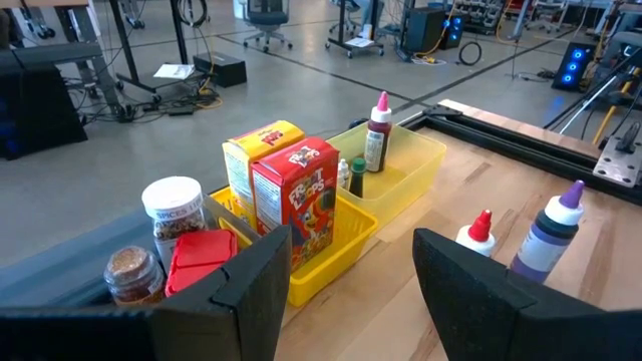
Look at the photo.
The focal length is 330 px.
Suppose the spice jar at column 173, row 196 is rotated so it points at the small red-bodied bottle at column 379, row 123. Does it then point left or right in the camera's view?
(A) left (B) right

(B)

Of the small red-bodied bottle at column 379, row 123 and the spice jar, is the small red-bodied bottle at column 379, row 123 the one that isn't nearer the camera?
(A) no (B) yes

(B)

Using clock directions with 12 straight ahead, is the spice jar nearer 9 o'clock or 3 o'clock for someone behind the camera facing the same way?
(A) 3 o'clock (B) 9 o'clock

(B)

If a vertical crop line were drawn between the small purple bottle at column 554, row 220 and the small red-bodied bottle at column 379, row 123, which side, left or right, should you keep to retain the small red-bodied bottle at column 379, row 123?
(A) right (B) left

(B)

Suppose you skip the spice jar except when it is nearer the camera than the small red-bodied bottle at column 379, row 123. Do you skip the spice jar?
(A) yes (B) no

(B)

